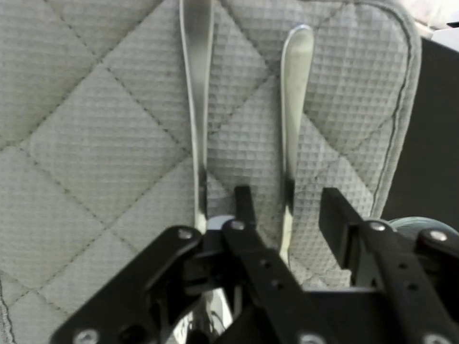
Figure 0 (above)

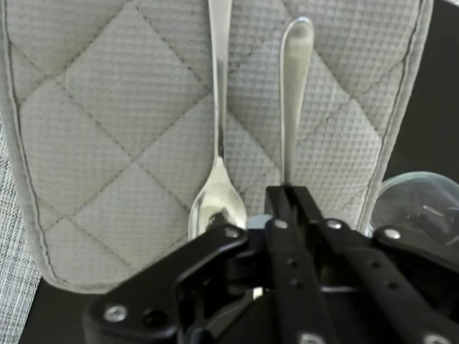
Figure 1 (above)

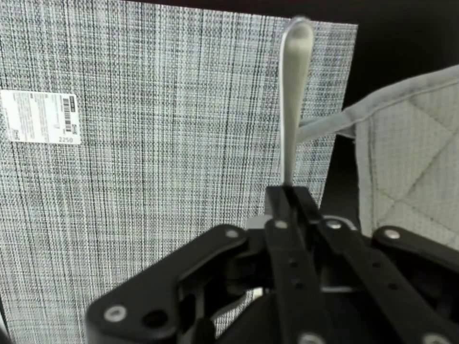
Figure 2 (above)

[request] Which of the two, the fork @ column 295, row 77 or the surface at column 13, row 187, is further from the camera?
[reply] The surface at column 13, row 187
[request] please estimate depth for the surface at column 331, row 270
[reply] 4.5 inches
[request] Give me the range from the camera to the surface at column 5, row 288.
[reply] 14.5 inches
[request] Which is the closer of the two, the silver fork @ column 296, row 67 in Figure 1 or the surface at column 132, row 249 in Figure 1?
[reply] The silver fork @ column 296, row 67 in Figure 1
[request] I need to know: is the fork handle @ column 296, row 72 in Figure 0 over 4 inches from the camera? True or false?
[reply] True
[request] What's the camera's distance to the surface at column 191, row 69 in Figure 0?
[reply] 5.8 inches
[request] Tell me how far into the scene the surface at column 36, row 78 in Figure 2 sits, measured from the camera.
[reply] 11.2 inches
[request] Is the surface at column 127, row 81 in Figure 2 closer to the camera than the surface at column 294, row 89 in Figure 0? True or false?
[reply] False
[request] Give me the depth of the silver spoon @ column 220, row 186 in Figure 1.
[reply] 7.3 inches
